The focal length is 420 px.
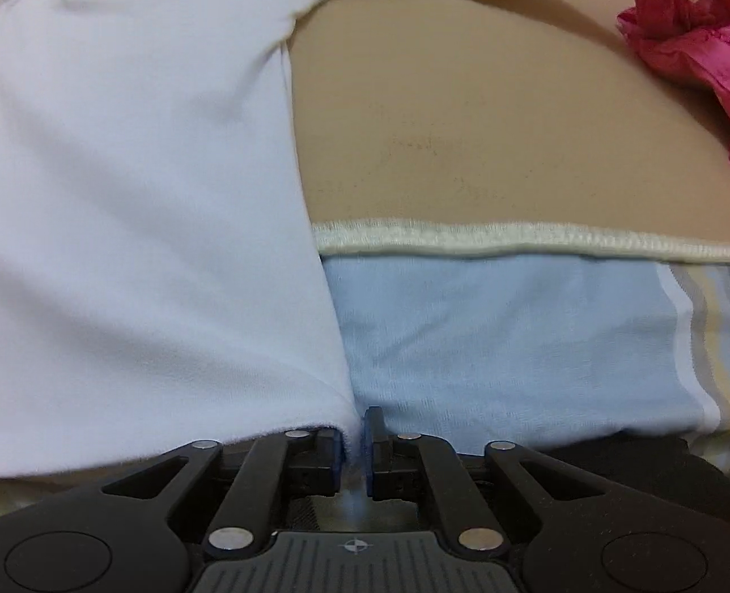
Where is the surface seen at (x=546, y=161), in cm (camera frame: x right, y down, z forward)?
(11.2, -8.4, 23.5)

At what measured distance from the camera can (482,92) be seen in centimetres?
25.7

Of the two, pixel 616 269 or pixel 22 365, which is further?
pixel 616 269

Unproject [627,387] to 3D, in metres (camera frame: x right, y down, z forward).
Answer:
(0.128, 0.043, 0.174)

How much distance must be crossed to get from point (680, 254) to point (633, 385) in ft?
0.364

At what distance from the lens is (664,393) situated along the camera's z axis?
17.5cm

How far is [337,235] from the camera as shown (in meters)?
0.194

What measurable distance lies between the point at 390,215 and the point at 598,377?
12.8cm

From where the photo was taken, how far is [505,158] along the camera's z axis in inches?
9.09

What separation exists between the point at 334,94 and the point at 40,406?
233 mm

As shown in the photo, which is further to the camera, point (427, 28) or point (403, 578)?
point (427, 28)

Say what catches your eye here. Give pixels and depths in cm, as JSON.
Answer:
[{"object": "blue towel", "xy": [503, 333], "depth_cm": 18.4}, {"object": "table", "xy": [475, 135], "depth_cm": 23.6}]

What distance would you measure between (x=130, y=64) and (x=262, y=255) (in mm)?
182

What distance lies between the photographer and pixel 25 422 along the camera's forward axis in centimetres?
13.1

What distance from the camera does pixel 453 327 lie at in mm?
185

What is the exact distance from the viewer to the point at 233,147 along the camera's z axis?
0.201 meters

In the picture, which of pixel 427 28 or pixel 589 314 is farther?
pixel 427 28

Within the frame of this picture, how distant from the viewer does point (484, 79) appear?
26.4cm
